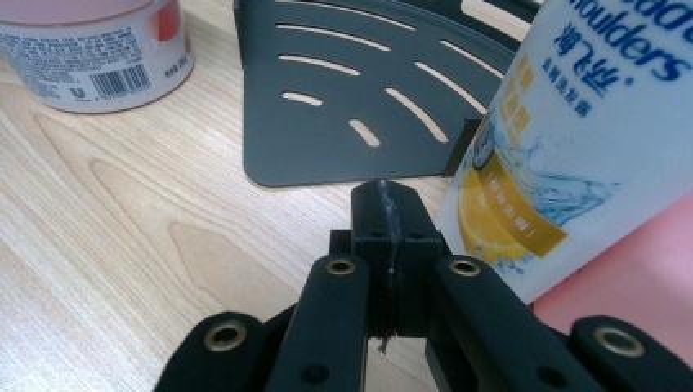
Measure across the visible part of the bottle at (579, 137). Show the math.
True span ~ 5.3 cm
Edges: (495, 94), (686, 192)
Span in the image = sqrt((686 - 495)**2 + (192 - 94)**2) = 215 px
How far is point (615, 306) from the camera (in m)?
0.10
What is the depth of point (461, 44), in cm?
26.7
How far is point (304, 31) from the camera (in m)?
0.26
